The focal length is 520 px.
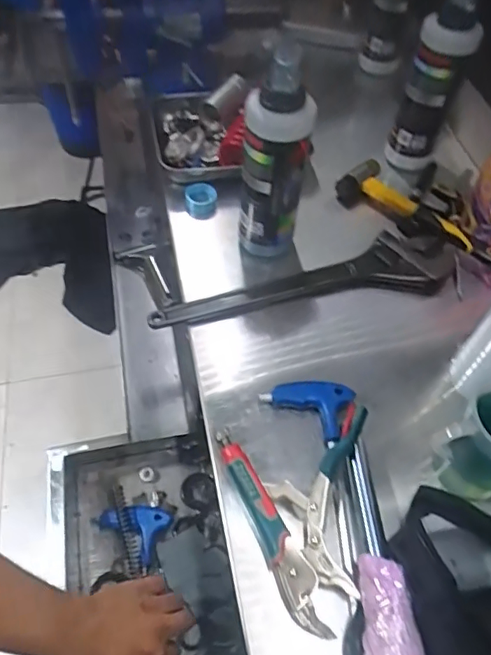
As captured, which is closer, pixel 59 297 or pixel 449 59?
pixel 449 59

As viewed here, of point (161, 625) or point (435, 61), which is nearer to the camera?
point (161, 625)

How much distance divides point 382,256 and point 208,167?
0.32 meters

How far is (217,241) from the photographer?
0.82 meters

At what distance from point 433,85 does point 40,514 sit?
1.39m

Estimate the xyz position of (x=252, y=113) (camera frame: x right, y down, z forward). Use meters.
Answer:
(0.008, -0.242, 0.589)

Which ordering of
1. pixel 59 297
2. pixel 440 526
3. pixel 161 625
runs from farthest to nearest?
pixel 59 297, pixel 161 625, pixel 440 526

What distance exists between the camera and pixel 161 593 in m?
0.60

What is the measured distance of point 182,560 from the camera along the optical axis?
70.1 cm

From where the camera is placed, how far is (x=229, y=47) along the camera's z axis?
1013mm

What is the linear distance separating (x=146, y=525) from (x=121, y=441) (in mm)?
122

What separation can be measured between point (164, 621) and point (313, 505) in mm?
211

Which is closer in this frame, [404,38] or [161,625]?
[161,625]

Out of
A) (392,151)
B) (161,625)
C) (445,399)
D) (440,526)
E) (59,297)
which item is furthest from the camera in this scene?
(59,297)

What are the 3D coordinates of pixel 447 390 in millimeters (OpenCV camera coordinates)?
(274, 85, 703)

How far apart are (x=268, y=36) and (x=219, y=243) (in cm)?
53.7

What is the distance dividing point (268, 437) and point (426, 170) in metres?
0.58

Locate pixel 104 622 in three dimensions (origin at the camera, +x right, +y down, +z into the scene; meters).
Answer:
(-0.139, 0.291, 0.511)

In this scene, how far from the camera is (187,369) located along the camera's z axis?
769mm

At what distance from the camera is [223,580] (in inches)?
26.79

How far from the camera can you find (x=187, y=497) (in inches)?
29.90

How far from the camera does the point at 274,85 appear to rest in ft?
1.88

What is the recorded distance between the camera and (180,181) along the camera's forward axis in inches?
33.61
